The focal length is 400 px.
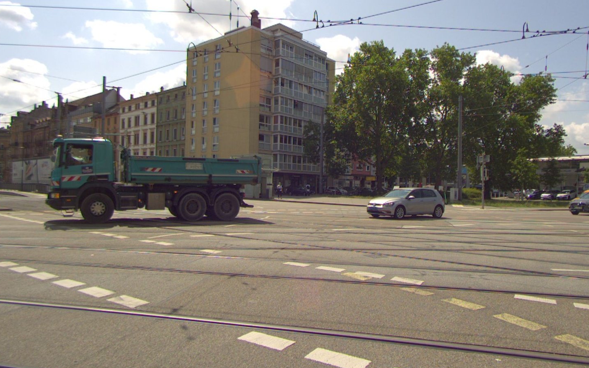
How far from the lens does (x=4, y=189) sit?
40.9 metres

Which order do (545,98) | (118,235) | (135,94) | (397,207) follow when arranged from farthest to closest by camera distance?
(135,94), (545,98), (397,207), (118,235)

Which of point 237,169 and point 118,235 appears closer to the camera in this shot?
point 118,235

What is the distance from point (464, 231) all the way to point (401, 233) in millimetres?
2304

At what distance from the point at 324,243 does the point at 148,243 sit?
4075 mm

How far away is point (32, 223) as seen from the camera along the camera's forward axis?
12.5m

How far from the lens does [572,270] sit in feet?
22.7

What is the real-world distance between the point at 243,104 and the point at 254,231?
47.4 meters

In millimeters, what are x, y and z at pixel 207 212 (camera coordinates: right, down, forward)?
(-3365, 1048, 15632)

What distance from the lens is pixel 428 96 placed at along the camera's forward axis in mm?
49708

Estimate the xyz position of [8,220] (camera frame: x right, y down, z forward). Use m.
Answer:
(-9.56, 1.16, 13.42)

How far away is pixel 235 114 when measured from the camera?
2271 inches

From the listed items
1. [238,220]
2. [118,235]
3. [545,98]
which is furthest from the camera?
[545,98]

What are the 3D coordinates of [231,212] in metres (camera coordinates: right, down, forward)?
(-2.52, 1.10, 16.11)

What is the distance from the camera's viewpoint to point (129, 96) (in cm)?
7747

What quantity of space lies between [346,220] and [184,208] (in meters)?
6.84

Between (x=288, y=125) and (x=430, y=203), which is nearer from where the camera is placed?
(x=430, y=203)

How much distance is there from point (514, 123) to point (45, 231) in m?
53.3

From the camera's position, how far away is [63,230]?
11.1m

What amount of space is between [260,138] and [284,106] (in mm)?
6031

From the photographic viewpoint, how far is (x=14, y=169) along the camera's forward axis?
1968 inches

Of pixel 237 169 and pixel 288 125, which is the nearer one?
pixel 237 169

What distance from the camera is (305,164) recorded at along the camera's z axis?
63839 millimetres
